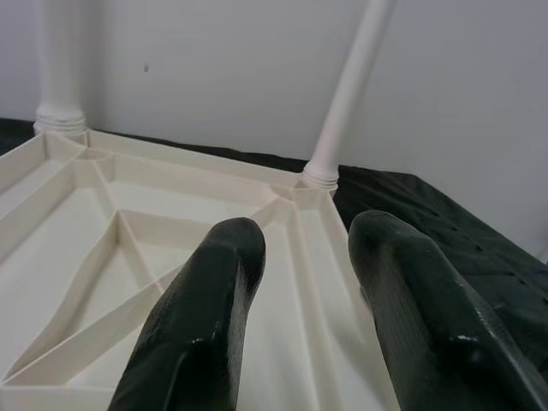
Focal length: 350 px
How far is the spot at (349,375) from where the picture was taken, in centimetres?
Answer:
24cm
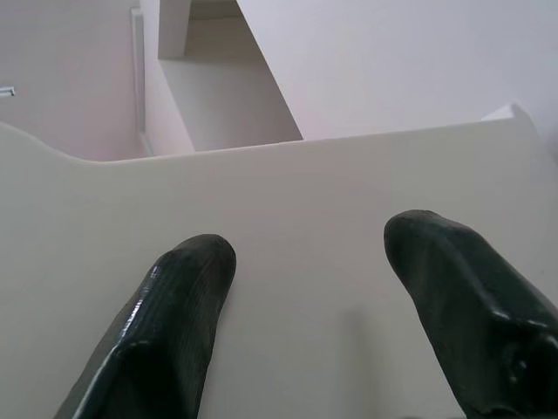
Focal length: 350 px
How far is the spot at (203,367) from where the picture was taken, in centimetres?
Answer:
7cm
